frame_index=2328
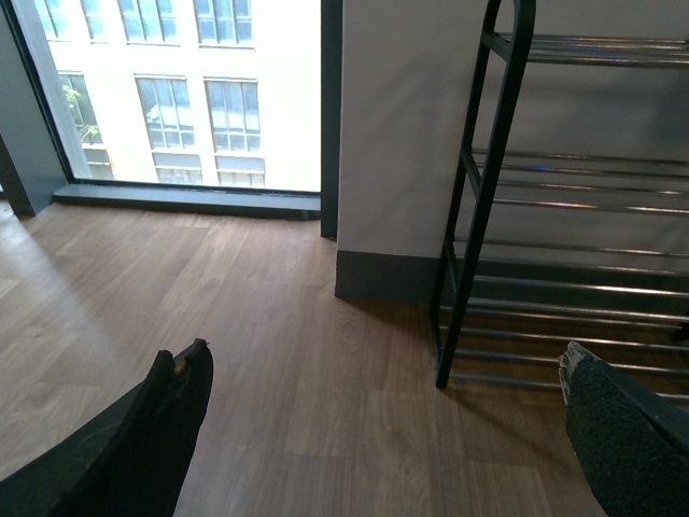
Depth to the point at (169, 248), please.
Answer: around 109 cm
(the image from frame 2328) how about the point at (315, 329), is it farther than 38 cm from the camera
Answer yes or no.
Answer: yes
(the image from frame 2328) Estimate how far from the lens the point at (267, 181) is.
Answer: around 138 cm
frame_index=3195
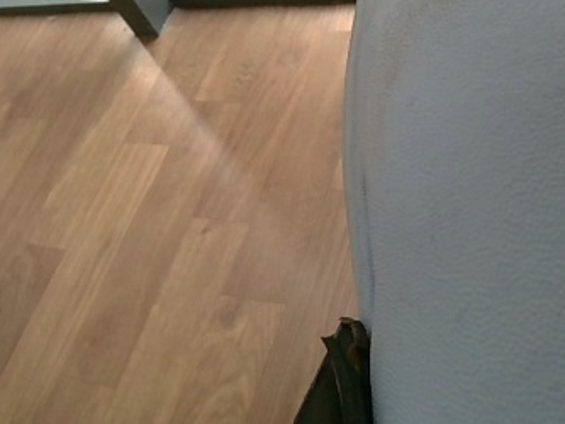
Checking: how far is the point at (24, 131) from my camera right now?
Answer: around 137 cm
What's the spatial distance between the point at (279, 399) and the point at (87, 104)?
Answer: around 76 cm
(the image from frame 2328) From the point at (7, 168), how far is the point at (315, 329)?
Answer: around 96 cm
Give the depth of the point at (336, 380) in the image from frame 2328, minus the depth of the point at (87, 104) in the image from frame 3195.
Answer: -60 cm
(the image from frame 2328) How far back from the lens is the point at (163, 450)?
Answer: around 8 cm
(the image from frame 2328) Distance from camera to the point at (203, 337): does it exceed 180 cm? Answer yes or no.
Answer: no
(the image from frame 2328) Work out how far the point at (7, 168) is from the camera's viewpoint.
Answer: around 112 cm
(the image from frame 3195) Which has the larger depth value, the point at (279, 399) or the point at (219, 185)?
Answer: the point at (219, 185)
